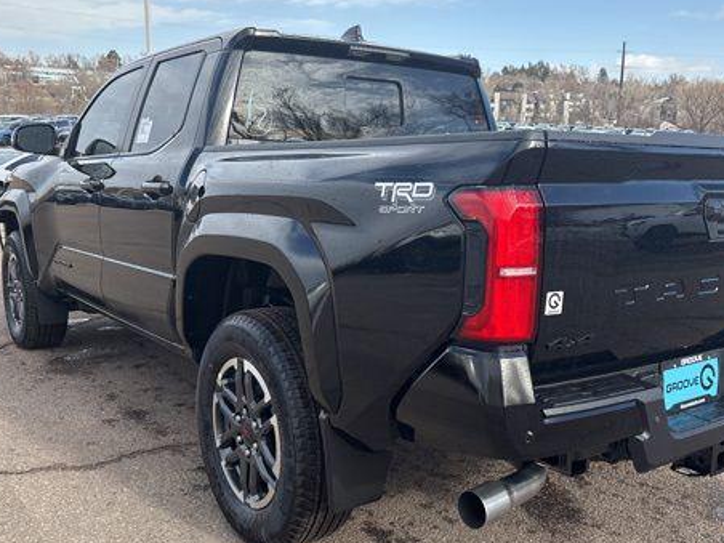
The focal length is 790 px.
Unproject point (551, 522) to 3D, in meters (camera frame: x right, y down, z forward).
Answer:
(0.80, 1.06, 3.27)

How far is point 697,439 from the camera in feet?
8.17

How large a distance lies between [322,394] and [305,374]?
7.7 inches

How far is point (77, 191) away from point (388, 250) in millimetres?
3002

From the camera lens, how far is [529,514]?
334 centimetres

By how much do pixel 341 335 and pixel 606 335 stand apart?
82 cm

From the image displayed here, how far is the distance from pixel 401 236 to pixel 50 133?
142 inches

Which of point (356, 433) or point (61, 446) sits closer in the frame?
point (356, 433)

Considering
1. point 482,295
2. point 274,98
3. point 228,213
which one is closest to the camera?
point 482,295

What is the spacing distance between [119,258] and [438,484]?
6.72 feet

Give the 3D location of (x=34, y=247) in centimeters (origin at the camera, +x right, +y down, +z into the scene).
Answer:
(-225, -17, 559)

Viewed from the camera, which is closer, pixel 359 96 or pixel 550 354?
pixel 550 354

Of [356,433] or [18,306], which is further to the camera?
[18,306]

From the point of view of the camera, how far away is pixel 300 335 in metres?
2.79

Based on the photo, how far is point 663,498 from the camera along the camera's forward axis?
3501mm

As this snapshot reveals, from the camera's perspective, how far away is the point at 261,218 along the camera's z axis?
2939mm

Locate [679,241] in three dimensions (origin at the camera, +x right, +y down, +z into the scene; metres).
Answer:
(1.00, -0.10, 2.41)

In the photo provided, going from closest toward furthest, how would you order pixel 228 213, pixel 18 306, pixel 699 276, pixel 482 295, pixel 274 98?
pixel 482 295, pixel 699 276, pixel 228 213, pixel 274 98, pixel 18 306

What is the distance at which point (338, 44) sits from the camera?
393cm

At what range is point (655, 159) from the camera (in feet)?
7.66

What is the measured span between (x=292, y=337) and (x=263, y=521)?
697 mm

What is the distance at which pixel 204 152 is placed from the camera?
3.51 meters

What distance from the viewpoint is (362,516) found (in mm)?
3329
